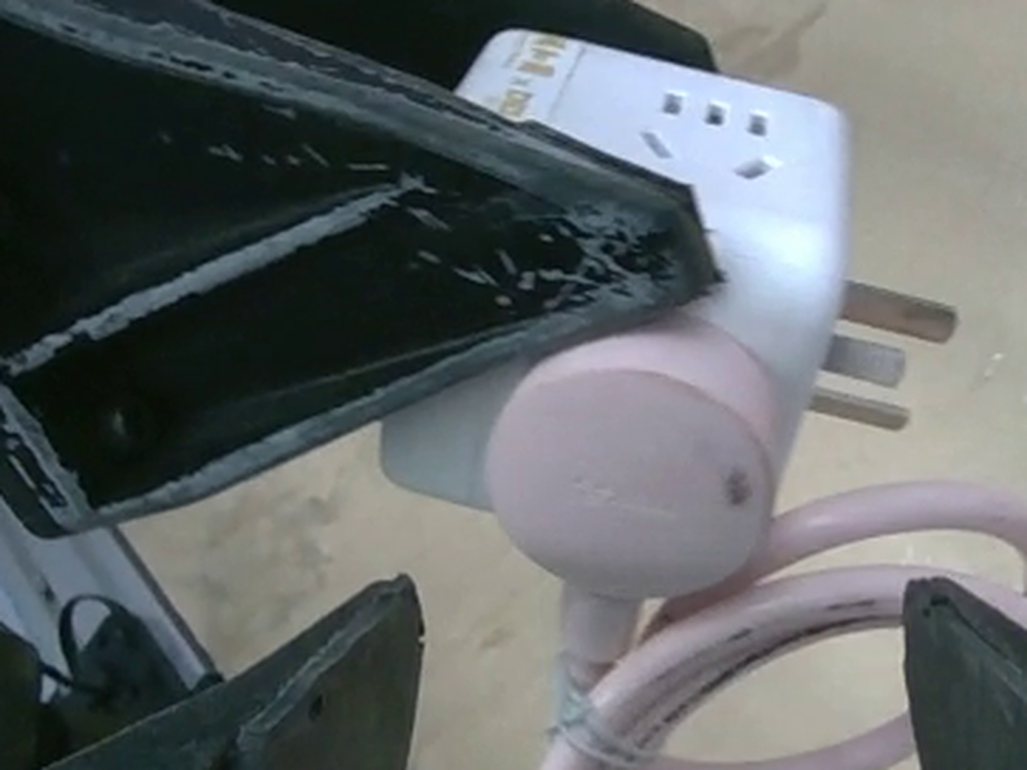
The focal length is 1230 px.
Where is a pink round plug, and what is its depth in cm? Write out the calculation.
Location: (626, 465)
Opposite edges: (493, 508), (773, 430)
Apparent size = sqrt((773 - 493)^2 + (508 - 430)^2) = 291 px
Actual size: about 3.7 cm
Distance = focal length * actual size / apparent size = 1230 * 3.7 / 291 = 15.6 cm
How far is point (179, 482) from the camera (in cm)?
14.7
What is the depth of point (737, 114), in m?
0.172
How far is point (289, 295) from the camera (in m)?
0.145
